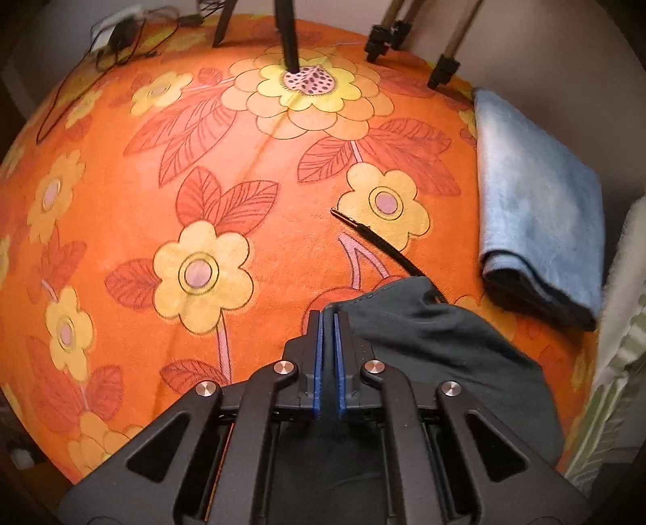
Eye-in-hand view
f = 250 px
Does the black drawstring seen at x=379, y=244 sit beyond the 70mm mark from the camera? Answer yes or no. yes
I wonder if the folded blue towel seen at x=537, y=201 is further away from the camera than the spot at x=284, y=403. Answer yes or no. yes
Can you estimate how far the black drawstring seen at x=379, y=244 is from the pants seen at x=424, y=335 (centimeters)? 6.5cm
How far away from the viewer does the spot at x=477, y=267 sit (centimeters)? 17.4cm
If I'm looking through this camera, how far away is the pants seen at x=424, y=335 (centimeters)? 12.1cm
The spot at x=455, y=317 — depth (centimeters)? 12.2cm
